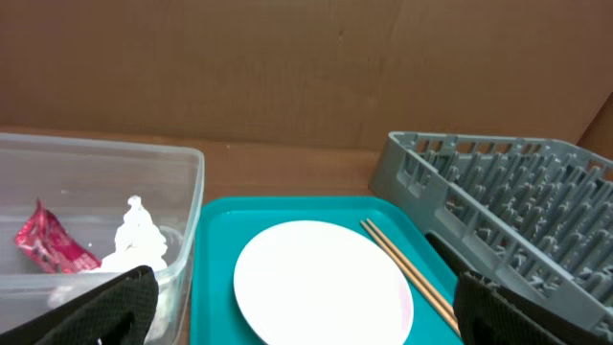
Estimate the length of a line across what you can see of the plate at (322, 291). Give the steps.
True span ≈ 18.4 cm
Edge pixels: (234, 282), (406, 282)
Span in pixels = 406 − 234 = 172 px
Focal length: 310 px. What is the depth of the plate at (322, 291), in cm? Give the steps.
Distance = focal length × true span ÷ span in pixels = 310 × 18.4 ÷ 172 = 33.2 cm
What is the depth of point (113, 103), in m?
0.54
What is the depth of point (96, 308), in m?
0.07
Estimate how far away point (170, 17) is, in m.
0.49
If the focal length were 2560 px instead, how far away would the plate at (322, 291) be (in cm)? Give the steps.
Distance = focal length × true span ÷ span in pixels = 2560 × 18.4 ÷ 172 = 273.9 cm
